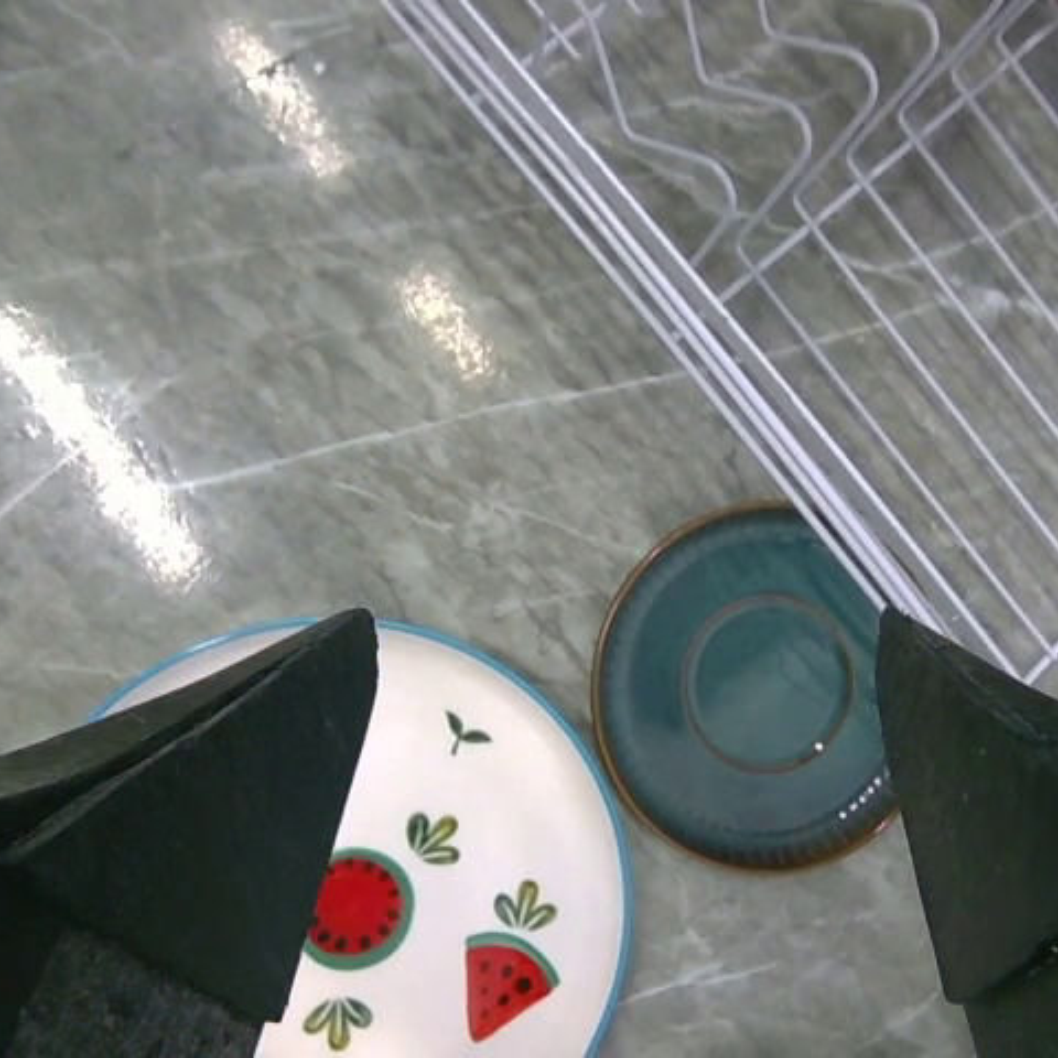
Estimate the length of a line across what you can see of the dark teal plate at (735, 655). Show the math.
Physical size ≈ 13.4 cm
Opposite edges: (724, 512), (752, 866)
Size in the image = √((752 - 724)² + (866 - 512)²) = 355 px
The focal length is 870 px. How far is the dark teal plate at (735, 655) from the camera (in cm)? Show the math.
Depth = focal length · physical size / size in the image = 870 · 13.4 / 355 = 32.8 cm
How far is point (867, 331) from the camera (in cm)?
35.7
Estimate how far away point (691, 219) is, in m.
0.345
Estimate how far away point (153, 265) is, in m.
0.306
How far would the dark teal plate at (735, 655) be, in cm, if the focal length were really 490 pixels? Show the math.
Depth = focal length · physical size / size in the image = 490 · 13.4 / 355 = 18.5 cm
